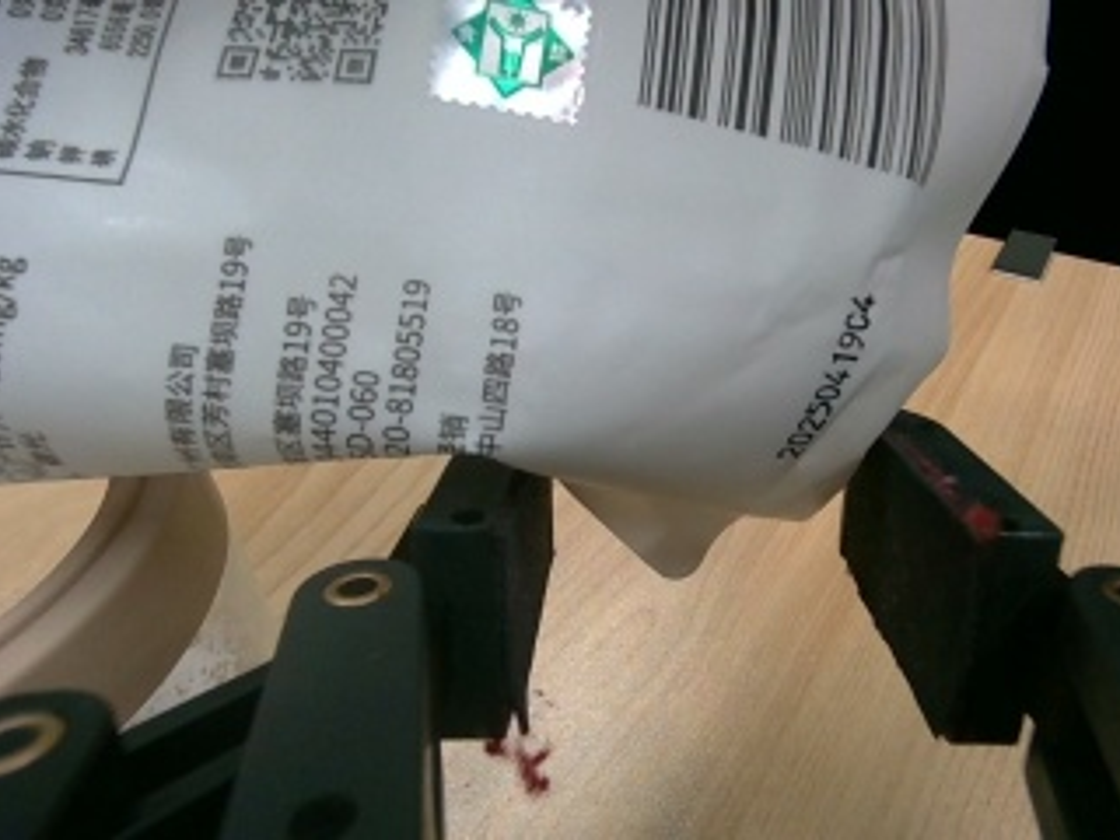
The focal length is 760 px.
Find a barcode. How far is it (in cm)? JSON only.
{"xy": [813, 75], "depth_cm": 6.2}
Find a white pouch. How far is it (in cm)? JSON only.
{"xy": [547, 236], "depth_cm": 6.0}
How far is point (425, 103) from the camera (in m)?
0.06
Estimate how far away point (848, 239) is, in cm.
6.5
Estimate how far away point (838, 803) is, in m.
0.15
